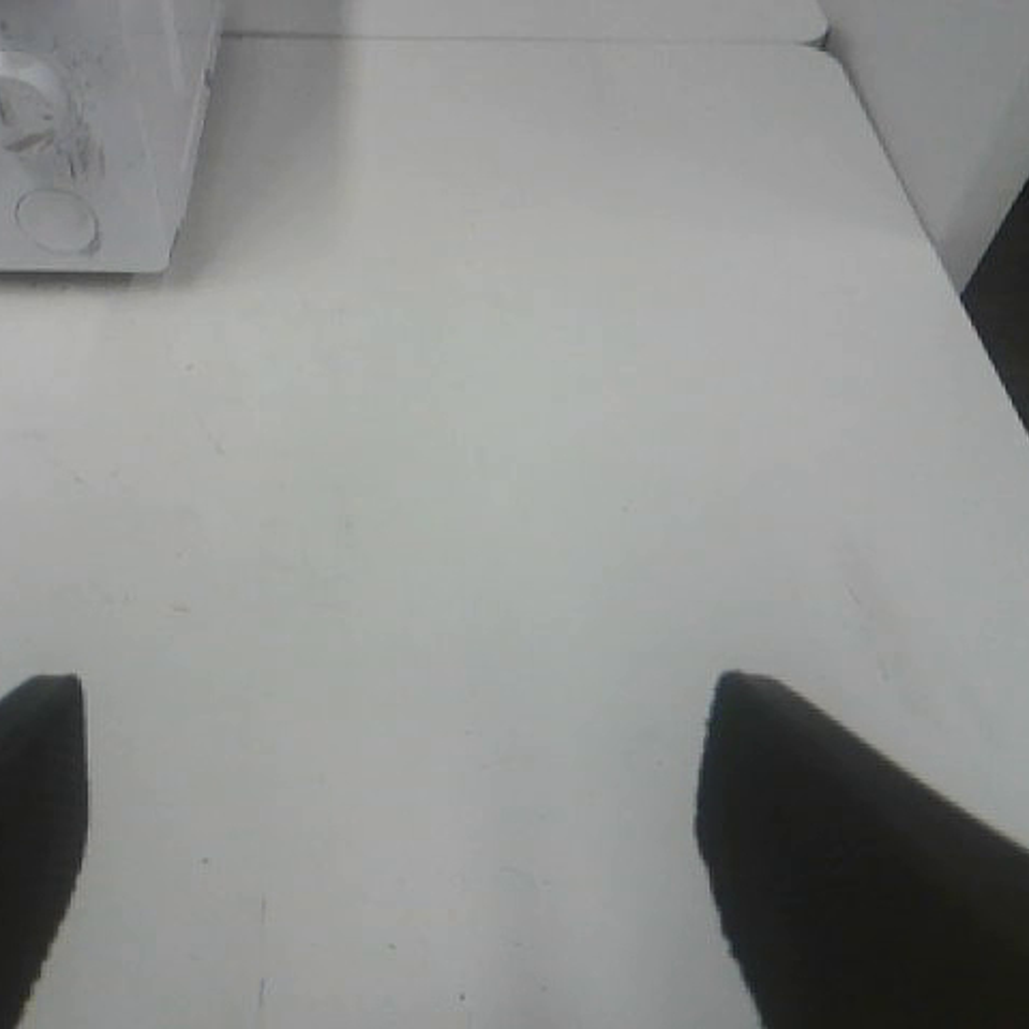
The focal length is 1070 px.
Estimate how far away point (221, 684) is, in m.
0.394
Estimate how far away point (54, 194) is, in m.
0.477
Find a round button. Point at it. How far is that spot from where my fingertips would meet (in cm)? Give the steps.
Where the fingertips would meet: at (398, 751), depth ≈ 12.0 cm
Round button: at (56, 219), depth ≈ 48.8 cm
Ahead = object depth − fingertip depth = 48.8 − 12.0 = 36.8 cm
Right of the fingertips ≈ -15.4 cm
Down from the fingertips ≈ -14.6 cm
Distance = √(ahead² + right² + down²) = √(36.8² + (-15.4)² + (-14.6)²) = 42.5 cm
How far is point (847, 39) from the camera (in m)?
0.672
